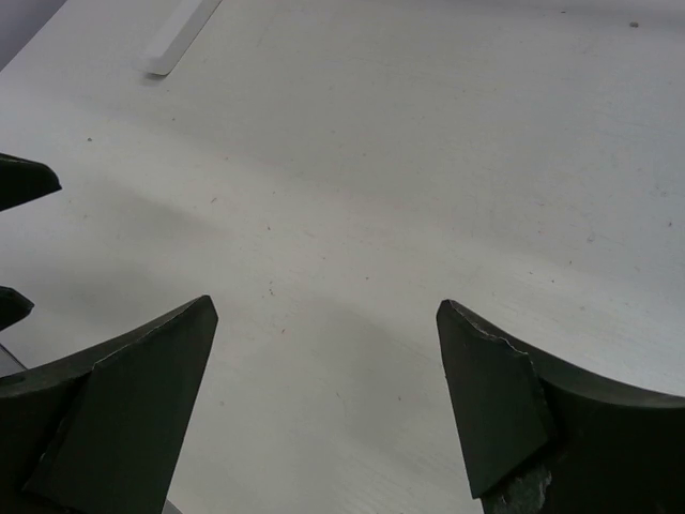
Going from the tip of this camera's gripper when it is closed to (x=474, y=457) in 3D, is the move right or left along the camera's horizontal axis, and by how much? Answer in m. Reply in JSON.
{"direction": "right", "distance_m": 0.042}

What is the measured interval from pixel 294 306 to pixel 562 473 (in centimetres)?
25.1

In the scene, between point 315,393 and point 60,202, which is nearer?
point 315,393

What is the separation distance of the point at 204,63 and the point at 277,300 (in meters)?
0.303

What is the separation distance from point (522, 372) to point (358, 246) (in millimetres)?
234

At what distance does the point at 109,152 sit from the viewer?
0.439 m

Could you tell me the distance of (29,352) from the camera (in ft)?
1.171

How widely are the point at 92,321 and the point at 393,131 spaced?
302 millimetres

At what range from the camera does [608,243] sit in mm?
270

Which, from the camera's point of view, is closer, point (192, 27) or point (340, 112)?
point (340, 112)

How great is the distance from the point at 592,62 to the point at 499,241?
0.570ft

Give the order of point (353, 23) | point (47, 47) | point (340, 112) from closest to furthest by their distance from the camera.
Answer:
point (340, 112) < point (353, 23) < point (47, 47)

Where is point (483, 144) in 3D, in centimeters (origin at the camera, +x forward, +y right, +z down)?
(32.5, 10.9, -9.3)

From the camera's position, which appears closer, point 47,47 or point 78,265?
point 78,265

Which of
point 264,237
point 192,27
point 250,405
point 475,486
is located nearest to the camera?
point 475,486

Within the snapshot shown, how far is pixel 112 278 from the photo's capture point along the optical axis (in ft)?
1.206

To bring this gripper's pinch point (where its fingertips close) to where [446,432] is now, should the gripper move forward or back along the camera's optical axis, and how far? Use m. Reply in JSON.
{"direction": "forward", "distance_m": 0.101}

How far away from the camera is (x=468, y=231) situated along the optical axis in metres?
0.298

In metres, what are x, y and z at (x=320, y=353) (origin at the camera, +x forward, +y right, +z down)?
(0.290, -0.015, 0.063)

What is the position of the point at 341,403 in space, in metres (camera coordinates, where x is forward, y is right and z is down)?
(0.273, -0.001, 0.091)

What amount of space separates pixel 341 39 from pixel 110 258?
0.306 m

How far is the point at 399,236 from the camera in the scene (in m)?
0.311

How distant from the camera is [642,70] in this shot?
0.314 m

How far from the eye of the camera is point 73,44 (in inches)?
21.51

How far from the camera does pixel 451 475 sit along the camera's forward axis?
240 mm

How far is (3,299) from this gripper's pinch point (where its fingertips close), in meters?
0.120

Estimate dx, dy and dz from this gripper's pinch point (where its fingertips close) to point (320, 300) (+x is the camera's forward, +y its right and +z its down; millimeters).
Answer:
(157, -10, 10)
